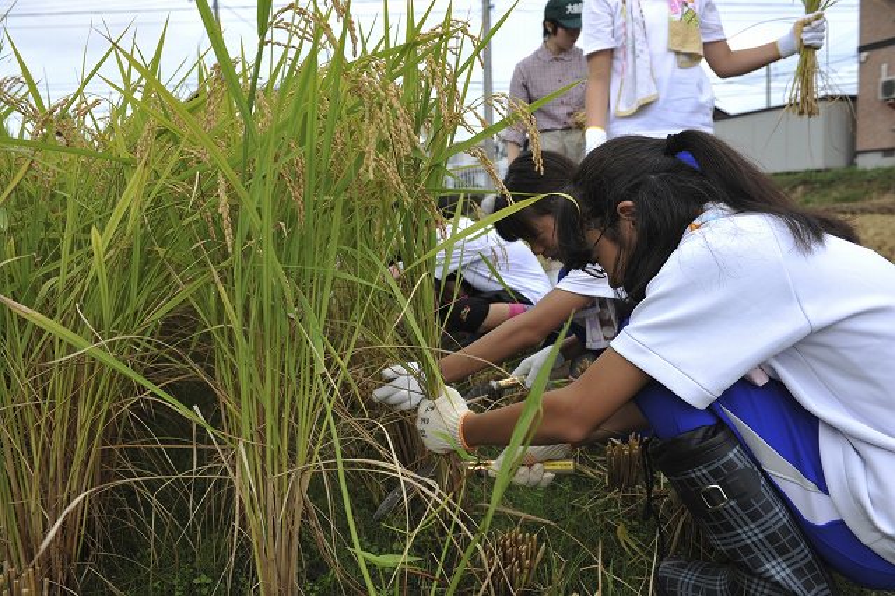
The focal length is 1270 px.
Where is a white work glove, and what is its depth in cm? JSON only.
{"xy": [530, 463], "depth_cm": 186.5}
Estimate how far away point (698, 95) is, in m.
2.27
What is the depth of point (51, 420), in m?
1.48
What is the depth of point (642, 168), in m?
1.60
